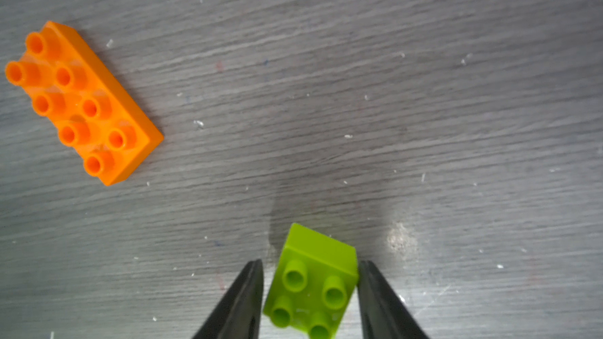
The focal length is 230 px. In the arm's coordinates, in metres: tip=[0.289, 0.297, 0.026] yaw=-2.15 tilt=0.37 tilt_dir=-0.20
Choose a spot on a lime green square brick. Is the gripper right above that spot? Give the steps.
Lime green square brick: pixel (314, 289)
Spot straight below the gripper: (318, 271)
Error right in the image ≈ 0.000 m
Error up in the image ≈ 0.000 m
Image right, in the arm's axes = (cos(yaw), sin(yaw)) = (cos(-2.15), sin(-2.15)) = (-0.547, -0.837)
Image up, in the arm's axes = (-sin(yaw), cos(yaw)) = (0.837, -0.547)
Move = error right × image right + error up × image up = 0.000 × (-0.547, -0.837) + 0.000 × (0.837, -0.547) = (0.000, 0.000) m
Goal = tip + move = (0.289, 0.297) + (0.000, 0.000) = (0.289, 0.297) m
Length of the move = √(0.000² + 0.000²) = 0.000 m
Lined up (within 0.02 m)? 0.000 < 0.02, so yes
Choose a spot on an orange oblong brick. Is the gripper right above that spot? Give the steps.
Orange oblong brick: pixel (84, 102)
Spot straight below the gripper: (318, 271)
Error right in the image ≈ -0.098 m
Error up in the image ≈ 0.065 m
Image right, in the arm's axes = (cos(yaw), sin(yaw)) = (cos(-2.15), sin(-2.15)) = (-0.547, -0.837)
Image up, in the arm's axes = (-sin(yaw), cos(yaw)) = (0.837, -0.547)
Move = error right × image right + error up × image up = -0.098 × (-0.547, -0.837) + 0.065 × (0.837, -0.547) = (0.108, 0.046) m
Goal = tip + move = (0.289, 0.297) + (0.108, 0.046) = (0.397, 0.343) m
Length of the move = √(0.108² + 0.046²) = 0.117 m
Lined up (within 0.02 m)? 0.117 ≥ 0.02, so no
